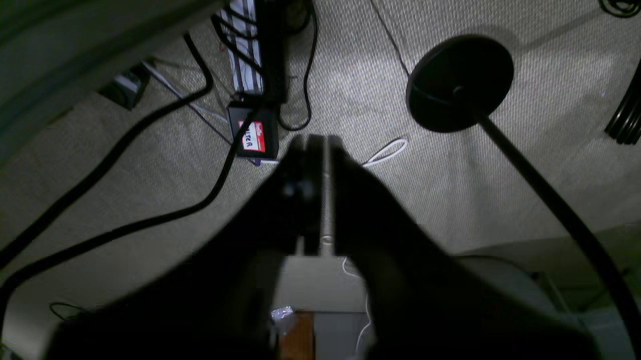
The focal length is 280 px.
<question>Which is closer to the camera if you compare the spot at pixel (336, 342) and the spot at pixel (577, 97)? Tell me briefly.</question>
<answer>Closer: the spot at pixel (577, 97)</answer>
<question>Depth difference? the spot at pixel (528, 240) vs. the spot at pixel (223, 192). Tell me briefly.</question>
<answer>7.1 inches.</answer>
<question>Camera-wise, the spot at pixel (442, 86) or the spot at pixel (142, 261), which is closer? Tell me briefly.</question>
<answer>The spot at pixel (442, 86) is the nearer one.</answer>
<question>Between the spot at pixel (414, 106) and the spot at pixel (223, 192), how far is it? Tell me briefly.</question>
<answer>I'd say 23.2 inches.</answer>
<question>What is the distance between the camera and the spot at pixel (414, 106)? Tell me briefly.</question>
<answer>That's 24.8 inches.</answer>
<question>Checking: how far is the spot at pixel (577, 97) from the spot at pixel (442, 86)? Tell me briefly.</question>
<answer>Somewhere around 13.3 inches.</answer>
